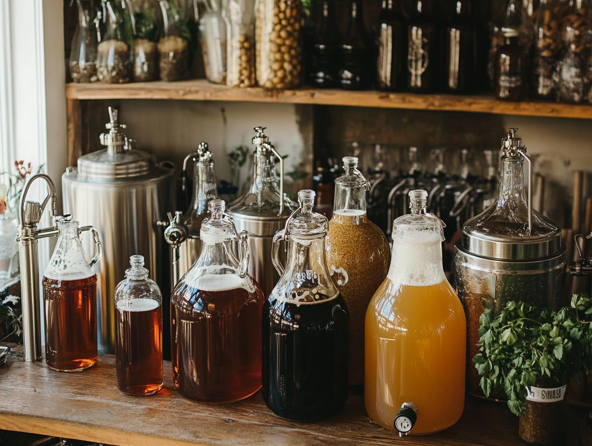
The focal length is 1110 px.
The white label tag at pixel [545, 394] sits 145.3 centimeters from the camera.
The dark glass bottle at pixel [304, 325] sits 150.3 centimeters from the camera.
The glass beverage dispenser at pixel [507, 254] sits 155.2 centimeters from the camera.
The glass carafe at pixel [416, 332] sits 147.7 centimeters from the camera.
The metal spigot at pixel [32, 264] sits 172.7 centimeters from the camera.
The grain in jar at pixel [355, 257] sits 160.8 centimeters from the camera.
